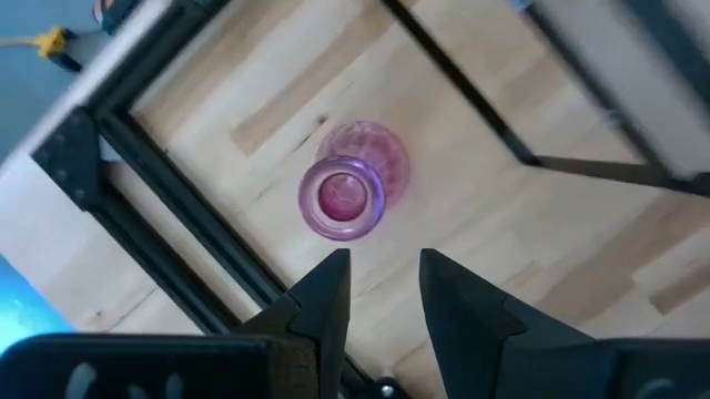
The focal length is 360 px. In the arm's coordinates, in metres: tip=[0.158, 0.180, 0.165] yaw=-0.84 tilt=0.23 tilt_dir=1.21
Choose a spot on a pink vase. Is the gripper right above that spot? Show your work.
Pink vase: at (356, 181)
Where the gripper would land: (396, 195)
Gap right in the image: about -0.014 m
Gap up in the image: about 0.023 m
Image right, in the arm's axes = (cos(yaw), sin(yaw)) = (cos(-0.84), sin(-0.84)) = (0.667, -0.745)
Image up, in the arm's axes = (-sin(yaw), cos(yaw)) = (0.745, 0.667)
Move = gap right * image right + gap up * image up = -0.014 * (0.667, -0.745) + 0.023 * (0.745, 0.667) = (0.008, 0.026) m
Goal = tip + move = (0.158, 0.180) + (0.008, 0.026) = (0.166, 0.206) m
Length of the move = sqrt(0.008^2 + 0.026^2) = 0.027 m
Lined up (within 0.02 m)? 0.027 >= 0.02, so no
